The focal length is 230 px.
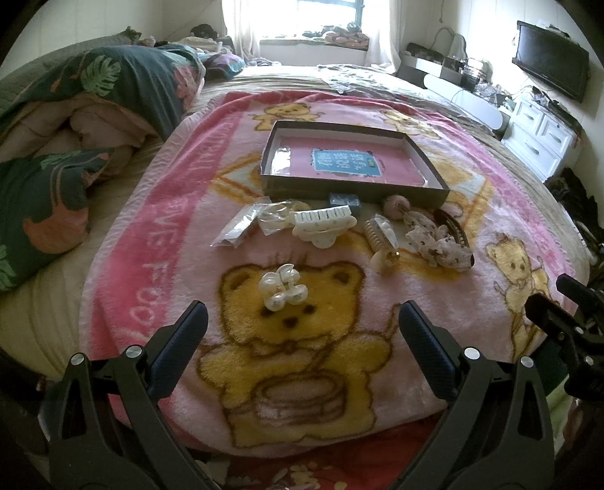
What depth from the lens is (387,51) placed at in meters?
1.91

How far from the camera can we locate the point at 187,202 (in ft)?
1.09

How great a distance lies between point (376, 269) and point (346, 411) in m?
0.15

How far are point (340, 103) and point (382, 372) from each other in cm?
76.8

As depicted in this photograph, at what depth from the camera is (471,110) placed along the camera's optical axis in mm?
1336

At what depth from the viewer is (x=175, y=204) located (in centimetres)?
33.1

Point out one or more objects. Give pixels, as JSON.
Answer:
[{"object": "box", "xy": [430, 188]}, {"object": "bear blanket", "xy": [416, 294]}]

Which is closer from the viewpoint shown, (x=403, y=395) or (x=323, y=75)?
(x=403, y=395)

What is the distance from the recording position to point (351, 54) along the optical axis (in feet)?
7.00

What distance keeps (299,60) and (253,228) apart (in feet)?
9.31

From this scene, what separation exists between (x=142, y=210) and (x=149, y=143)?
0.34m

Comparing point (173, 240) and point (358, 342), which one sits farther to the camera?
point (173, 240)

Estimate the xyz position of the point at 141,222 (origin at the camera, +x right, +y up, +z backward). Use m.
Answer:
(-0.246, 0.027, -0.296)

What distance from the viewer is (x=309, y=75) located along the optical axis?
1.07 meters

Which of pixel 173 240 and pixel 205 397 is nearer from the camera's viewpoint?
pixel 205 397

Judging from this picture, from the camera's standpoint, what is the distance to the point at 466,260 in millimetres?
227

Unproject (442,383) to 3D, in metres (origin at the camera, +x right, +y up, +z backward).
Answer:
(0.052, -0.053, -0.062)

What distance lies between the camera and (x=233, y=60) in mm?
1081
